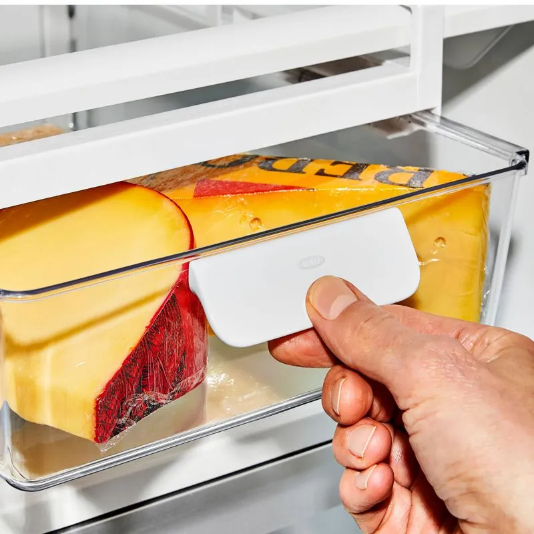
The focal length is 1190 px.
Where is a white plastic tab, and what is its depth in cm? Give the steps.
Location: (293, 266)
Edge pixels: (203, 304), (411, 244)
Size in the image = sqrt((411 - 203)**2 + (304 - 244)**2) = 216 px
Actual size ~ 9.8 cm
Distance from the camera = focal length * actual size / size in the image = 1190 * 9.8 / 216 = 54.0 cm
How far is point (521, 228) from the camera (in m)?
0.692
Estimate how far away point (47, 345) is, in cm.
51.0
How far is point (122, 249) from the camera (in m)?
0.543
